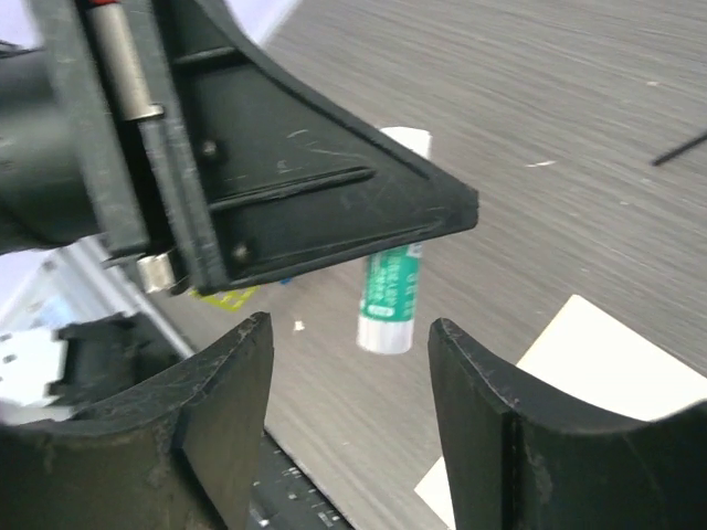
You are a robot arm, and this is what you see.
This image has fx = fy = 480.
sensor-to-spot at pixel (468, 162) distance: 488 millimeters
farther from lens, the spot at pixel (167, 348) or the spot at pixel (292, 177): The spot at pixel (167, 348)
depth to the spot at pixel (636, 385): 368 millimeters
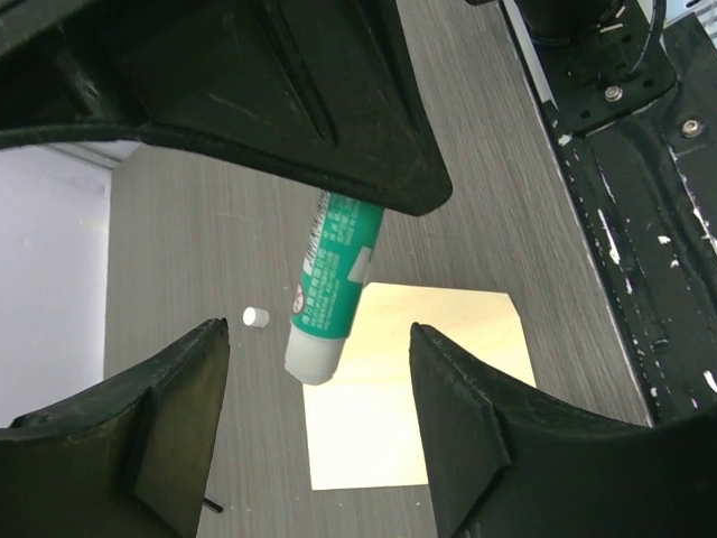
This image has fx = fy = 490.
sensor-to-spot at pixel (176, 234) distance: 680 millimeters
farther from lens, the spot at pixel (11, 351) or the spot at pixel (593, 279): The spot at pixel (11, 351)
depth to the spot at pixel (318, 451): 444 millimeters
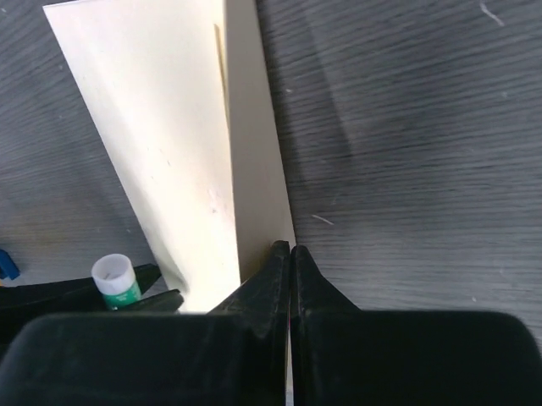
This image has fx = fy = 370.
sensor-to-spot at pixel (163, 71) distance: 143 millimeters
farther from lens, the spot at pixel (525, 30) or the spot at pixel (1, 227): The spot at pixel (1, 227)
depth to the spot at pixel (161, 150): 171 millimeters
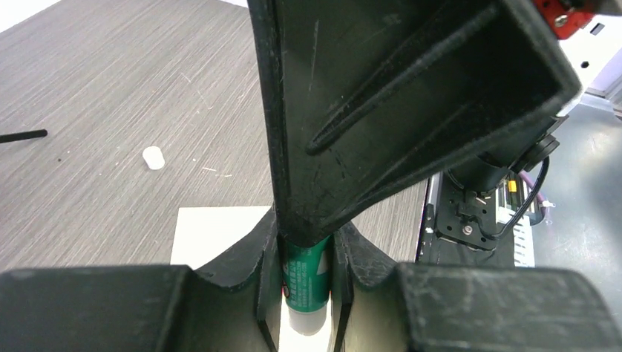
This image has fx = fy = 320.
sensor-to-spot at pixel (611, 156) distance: 482 millimeters
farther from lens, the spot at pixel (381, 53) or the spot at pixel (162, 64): The spot at pixel (162, 64)
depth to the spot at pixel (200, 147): 416 millimeters
